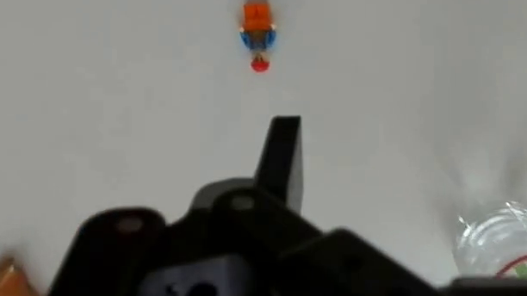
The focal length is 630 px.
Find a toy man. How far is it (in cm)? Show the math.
Position in the image: (257, 32)
Endpoints: (257, 0), (257, 71)
Size in the image = 71 - 0 = 71 px
True size ≈ 4.7 cm
Depth = focal length × true size / size in the image = 630 × 4.7 / 71 = 41.7 cm
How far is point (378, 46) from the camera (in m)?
0.426
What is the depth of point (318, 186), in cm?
43.9
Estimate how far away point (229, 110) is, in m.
0.429
